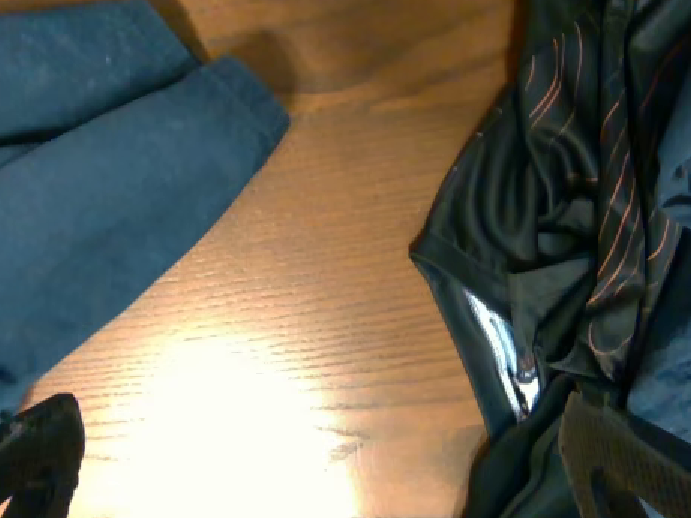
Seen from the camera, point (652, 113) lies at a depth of 24 centimeters.
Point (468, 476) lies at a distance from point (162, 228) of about 22 centimeters.
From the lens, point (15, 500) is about 8 centimeters away.
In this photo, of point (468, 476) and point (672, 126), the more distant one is point (468, 476).
